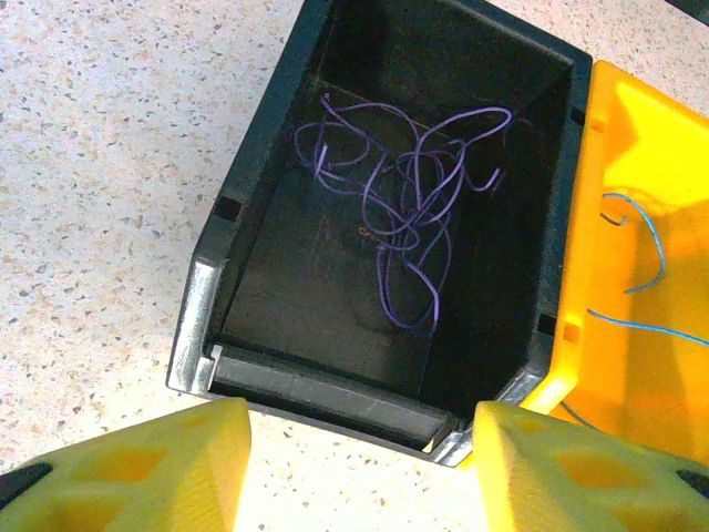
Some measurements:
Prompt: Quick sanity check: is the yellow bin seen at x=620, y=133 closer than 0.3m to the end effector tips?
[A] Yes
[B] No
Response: [A] Yes

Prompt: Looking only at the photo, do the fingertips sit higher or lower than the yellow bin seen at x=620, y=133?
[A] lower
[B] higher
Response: [A] lower

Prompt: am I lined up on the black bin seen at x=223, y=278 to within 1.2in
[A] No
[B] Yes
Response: [A] No

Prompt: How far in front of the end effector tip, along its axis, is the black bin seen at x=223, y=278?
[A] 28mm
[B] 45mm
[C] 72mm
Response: [B] 45mm

